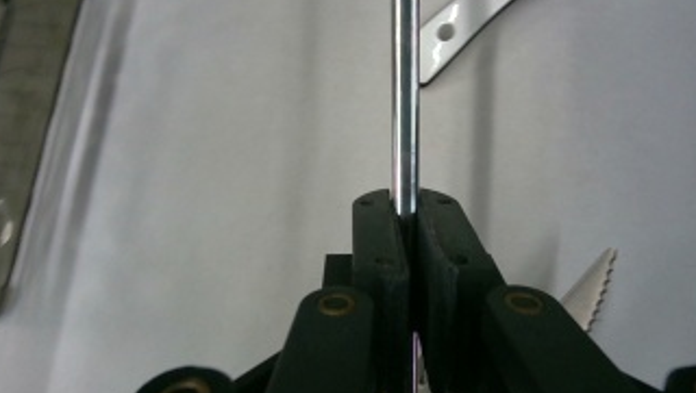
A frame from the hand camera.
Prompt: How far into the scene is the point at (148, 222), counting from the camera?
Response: Somewhere near 17.9 cm.

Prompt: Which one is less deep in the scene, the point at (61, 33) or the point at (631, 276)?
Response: The point at (631, 276) is closer.

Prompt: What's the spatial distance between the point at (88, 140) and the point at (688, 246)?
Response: About 22.0 cm.

